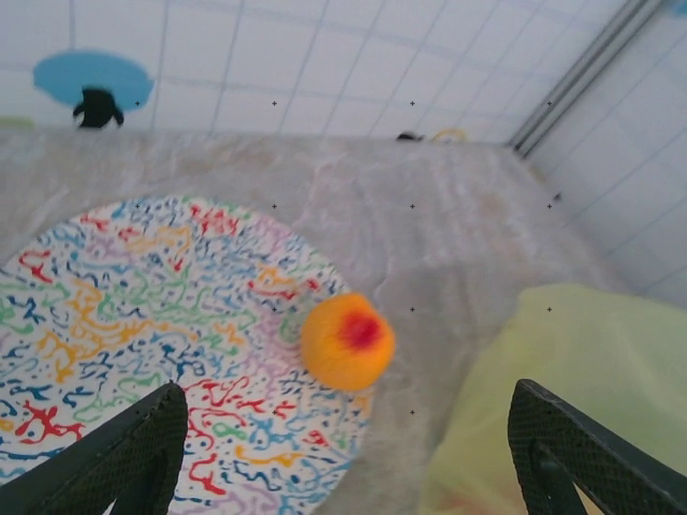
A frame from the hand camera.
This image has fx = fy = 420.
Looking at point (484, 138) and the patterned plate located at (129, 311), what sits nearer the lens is the patterned plate located at (129, 311).
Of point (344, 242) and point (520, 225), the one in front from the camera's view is point (344, 242).
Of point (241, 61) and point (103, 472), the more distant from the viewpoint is point (241, 61).
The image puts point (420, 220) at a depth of 18.6 in.
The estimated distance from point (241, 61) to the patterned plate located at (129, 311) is 10.3 in.
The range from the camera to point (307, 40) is 16.2 in.
